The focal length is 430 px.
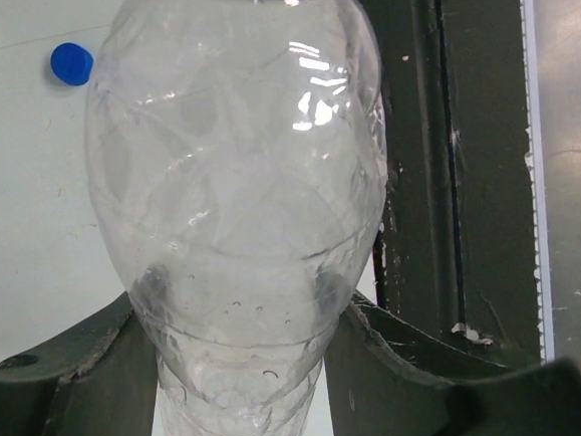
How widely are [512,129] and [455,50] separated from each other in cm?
7.4

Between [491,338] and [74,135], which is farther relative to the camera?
[491,338]

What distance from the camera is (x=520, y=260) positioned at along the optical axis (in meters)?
0.350

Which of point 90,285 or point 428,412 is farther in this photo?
point 90,285

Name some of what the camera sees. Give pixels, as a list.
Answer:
- clear bottle (237, 164)

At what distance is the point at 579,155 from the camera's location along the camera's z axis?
347 millimetres

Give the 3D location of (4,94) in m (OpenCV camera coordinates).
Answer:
(-0.226, -0.097, 0.322)

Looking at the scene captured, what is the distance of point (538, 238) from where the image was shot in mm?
349

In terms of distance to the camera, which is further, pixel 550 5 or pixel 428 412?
pixel 550 5

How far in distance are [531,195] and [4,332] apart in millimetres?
436

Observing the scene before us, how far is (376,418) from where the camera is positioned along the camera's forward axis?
0.084 metres

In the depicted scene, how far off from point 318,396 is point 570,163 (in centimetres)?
26.8

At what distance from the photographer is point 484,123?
340 millimetres

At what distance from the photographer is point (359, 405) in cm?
9.6

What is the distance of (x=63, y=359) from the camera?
0.069 m

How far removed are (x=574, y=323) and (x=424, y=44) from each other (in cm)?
24.8

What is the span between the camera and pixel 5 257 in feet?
1.086

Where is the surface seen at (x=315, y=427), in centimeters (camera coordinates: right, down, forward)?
(2.0, 17.3, 35.5)
